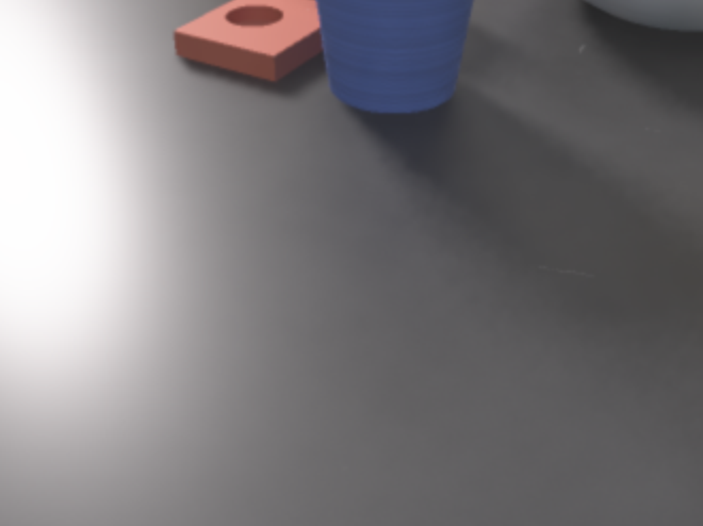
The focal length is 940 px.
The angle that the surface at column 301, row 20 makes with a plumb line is 90°.
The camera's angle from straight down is 54°.
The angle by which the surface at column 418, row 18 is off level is 82°.
